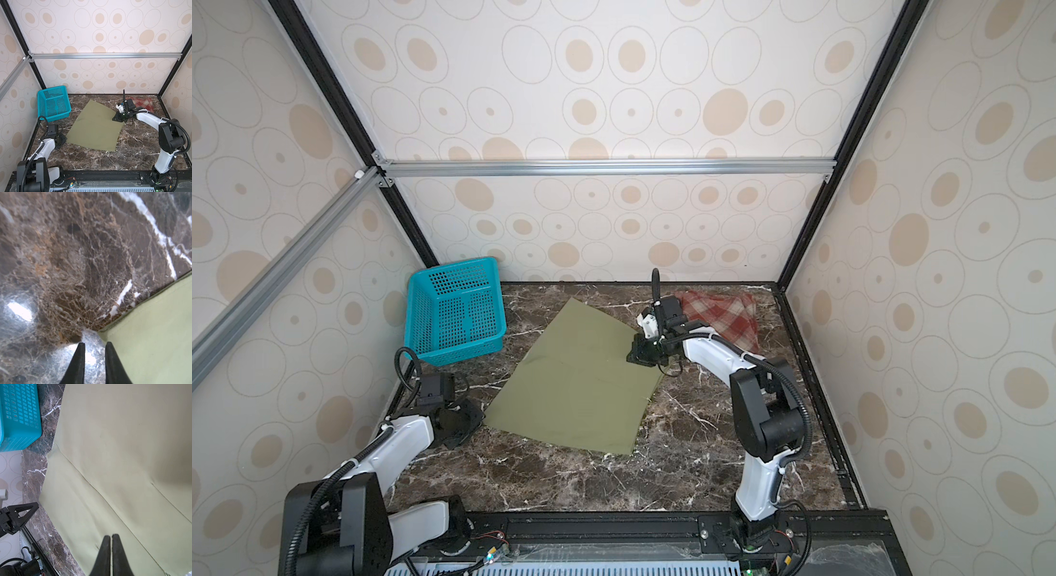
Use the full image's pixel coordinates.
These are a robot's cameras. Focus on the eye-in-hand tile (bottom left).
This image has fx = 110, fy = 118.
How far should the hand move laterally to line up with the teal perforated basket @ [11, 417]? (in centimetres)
left by 25.7 cm
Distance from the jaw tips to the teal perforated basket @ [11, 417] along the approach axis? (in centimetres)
approximately 25.7 cm
